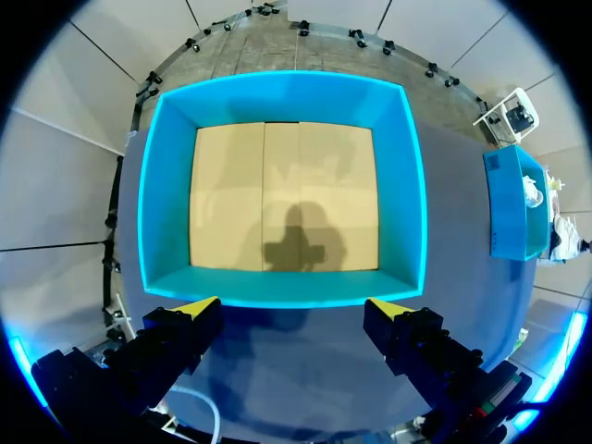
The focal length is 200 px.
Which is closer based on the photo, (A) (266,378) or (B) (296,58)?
(A) (266,378)

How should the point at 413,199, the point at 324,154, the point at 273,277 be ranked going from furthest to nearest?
the point at 324,154
the point at 273,277
the point at 413,199

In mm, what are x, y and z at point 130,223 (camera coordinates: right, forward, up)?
(-381, 339, 8)

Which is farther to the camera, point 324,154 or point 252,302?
point 324,154

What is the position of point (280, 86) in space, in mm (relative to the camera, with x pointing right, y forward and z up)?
(-20, 232, 205)

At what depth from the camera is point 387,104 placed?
0.247 m

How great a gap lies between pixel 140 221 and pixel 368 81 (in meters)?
0.367

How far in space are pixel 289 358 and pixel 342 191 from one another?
35.2 centimetres

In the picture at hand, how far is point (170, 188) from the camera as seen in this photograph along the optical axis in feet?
0.892

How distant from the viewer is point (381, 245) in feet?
1.077

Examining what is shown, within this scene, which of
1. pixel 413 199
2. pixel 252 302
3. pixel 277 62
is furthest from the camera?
pixel 277 62

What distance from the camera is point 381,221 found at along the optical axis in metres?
0.327

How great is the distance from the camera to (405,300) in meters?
0.346

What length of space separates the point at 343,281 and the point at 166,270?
27.5cm

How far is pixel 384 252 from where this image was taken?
1.037ft

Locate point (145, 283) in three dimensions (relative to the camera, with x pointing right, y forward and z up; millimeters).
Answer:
(-201, 201, -77)

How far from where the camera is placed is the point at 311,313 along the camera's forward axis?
0.343 metres

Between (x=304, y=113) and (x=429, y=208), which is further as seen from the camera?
(x=429, y=208)

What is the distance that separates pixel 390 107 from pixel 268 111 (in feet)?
0.682

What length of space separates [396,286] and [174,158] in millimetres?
395

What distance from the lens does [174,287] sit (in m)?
0.215

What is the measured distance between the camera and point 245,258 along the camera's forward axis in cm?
33.8

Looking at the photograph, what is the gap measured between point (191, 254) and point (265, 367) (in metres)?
0.287
